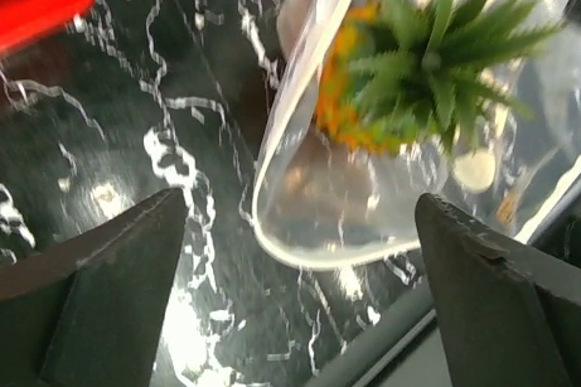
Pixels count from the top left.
Q: Someone who gets it right says the pineapple at (401, 82) is on which side of the gripper in the camera view, left or right? Format: JSON
A: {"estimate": "right"}
Q: If the gripper moved left, as seen from its wrist camera, would that carry it toward the pineapple at (401, 82)? Format: JSON
A: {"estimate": "no"}
